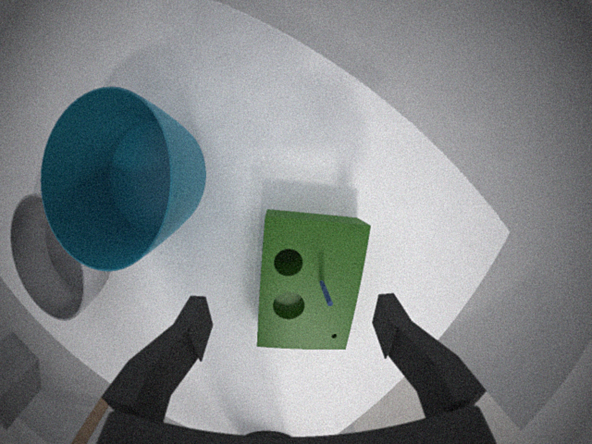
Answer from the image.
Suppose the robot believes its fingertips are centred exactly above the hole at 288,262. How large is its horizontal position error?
0.8cm

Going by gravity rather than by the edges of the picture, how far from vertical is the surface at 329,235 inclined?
90°

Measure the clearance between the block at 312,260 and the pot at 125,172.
5.8cm

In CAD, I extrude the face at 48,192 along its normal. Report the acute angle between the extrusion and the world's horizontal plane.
1°

